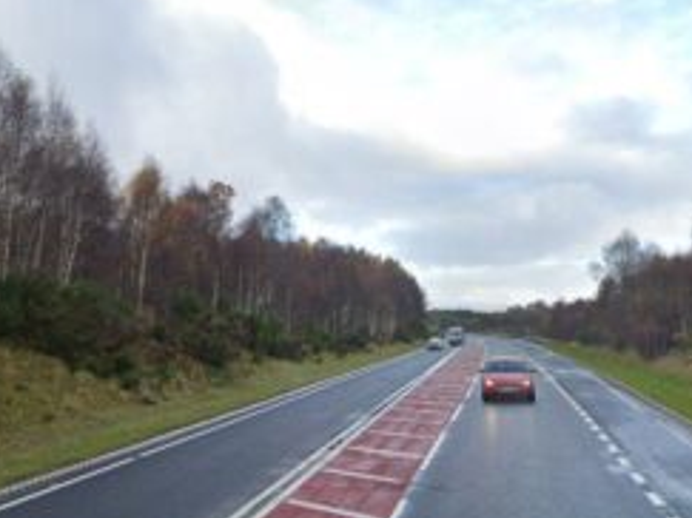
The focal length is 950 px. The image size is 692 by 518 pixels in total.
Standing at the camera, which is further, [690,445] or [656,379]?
[656,379]

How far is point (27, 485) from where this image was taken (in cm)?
1459

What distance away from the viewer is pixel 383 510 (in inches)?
500

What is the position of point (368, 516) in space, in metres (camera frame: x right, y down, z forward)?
(0.24, 3.28, 12.29)

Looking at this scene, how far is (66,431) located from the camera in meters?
22.7

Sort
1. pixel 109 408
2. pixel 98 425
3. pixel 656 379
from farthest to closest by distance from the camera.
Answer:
pixel 656 379, pixel 109 408, pixel 98 425

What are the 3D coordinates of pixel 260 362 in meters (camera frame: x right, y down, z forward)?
(-4.81, 5.72, 52.11)

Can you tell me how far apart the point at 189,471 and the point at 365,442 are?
18.0 feet

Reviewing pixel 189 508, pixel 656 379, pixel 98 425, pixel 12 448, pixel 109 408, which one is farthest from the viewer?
pixel 656 379

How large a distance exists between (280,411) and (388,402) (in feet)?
14.5

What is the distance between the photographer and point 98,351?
33261 mm

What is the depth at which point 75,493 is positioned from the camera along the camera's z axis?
13.8 meters

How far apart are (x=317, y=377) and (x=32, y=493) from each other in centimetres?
3389

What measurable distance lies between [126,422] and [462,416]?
30.0 feet

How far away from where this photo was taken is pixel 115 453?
18481 millimetres

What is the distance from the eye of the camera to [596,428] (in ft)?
79.3

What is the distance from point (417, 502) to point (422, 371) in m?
38.8

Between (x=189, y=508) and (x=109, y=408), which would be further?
(x=109, y=408)

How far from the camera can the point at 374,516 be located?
1229 cm

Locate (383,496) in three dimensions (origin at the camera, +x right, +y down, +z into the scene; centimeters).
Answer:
(47, 340, 1385)

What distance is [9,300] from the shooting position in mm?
32106

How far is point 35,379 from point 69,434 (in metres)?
7.33
